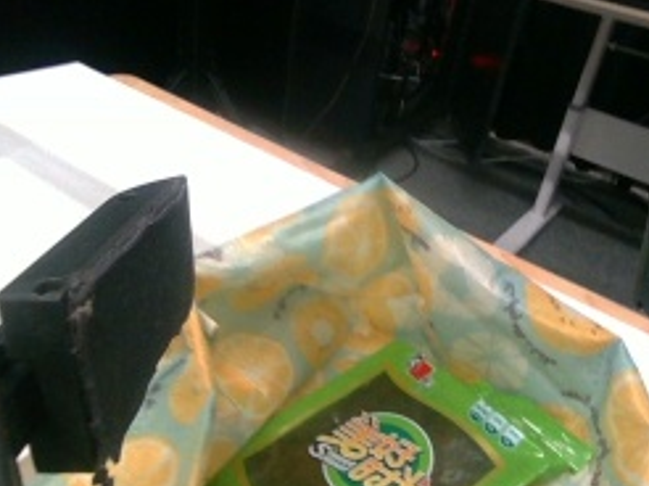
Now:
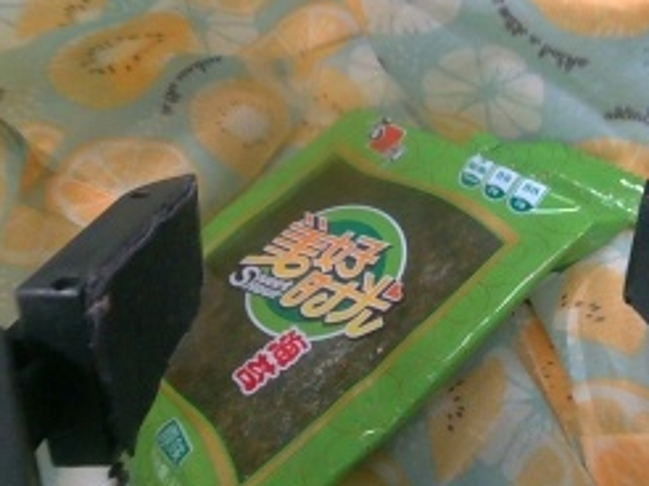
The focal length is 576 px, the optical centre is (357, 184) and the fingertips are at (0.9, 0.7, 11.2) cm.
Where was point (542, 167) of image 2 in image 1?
[520, 417]
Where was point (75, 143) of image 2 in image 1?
[222, 332]
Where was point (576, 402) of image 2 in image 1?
out of view
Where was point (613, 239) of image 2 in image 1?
[558, 476]
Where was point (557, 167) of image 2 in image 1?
[529, 419]
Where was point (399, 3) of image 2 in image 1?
[454, 301]
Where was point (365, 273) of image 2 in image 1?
[405, 466]
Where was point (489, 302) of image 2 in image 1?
out of view
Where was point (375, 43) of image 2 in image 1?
[431, 314]
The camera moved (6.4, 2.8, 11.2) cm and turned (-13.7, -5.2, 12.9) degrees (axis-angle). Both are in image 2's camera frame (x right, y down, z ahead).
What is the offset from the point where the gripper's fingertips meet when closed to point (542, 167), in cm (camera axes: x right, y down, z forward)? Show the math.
Same point in image 1: (520, 417)
Lens distortion: small
With the camera's turn undone = (520, 417) rotated by (13.7, 5.2, -12.9) degrees = (599, 228)
Parallax in y = 228 − 167 = 61 px
Pixels from centre = 228 − 184 = 44 px
Depth = (focal length × move down − pixels from centre × move ahead) / parallax = (576 × 2.8 − 44 × 11.2) / 61 = (1612.8 − 492.8) / 61 = 1120 / 61 = 18.4 cm
Right of the camera = (x − centre x) × depth / focal length = (542 − 357) × 18.4 / 576 = 5.9 cm
Down from the camera = (y − centre y) × depth / focal length = (167 − 184) × 18.4 / 576 = -0.5 cm
Offset = (right, down, depth) − fingertips = (5.9, -0.5, 18.4) − (0.9, 0.7, 11.2) = (5.0, -1.2, 7.2) cm
Is that point where the fingertips would close? no
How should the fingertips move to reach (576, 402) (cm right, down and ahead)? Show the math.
Same point in image 1: out of view, so can't triangulate
Estimated depth ≈ 12.2 cm
Right of the camera = (x − centre x) × depth / focal length = (576 − 357) × 12.2 / 576 = 4.6 cm
Down from the camera = (y − centre y) × depth / focal length = (402 − 184) × 12.2 / 576 = 4.6 cm
Offset = (right, down, depth) − fingertips = (4.6, 4.6, 12.2) − (0.9, 0.7, 11.2) = (3.7, 3.9, 1.0) cm
Is that point where the fingertips would close? no
